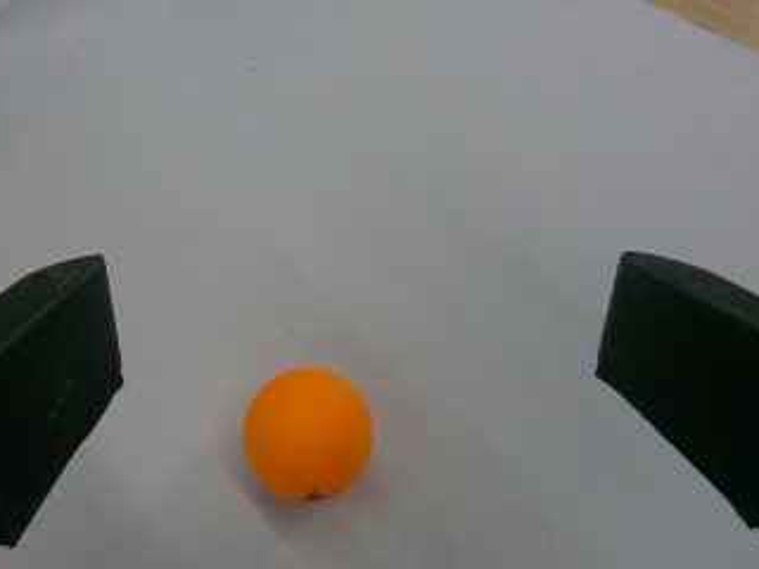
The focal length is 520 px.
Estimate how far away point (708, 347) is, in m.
0.072
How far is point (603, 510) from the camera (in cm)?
16.8
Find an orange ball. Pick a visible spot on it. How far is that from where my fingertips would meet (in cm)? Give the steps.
Where the fingertips would meet: pixel (362, 324), depth ≈ 11.2 cm
Orange ball: pixel (307, 432), depth ≈ 14.8 cm
Ahead = object depth - fingertip depth = 14.8 - 11.2 = 3.6 cm
Right of the fingertips ≈ -1.3 cm
Down from the fingertips ≈ 3.4 cm
Straight-line distance = √(ahead² + right² + down²) = √(3.6² + (-1.3)² + 3.4²) = 5.1 cm
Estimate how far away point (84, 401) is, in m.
0.079
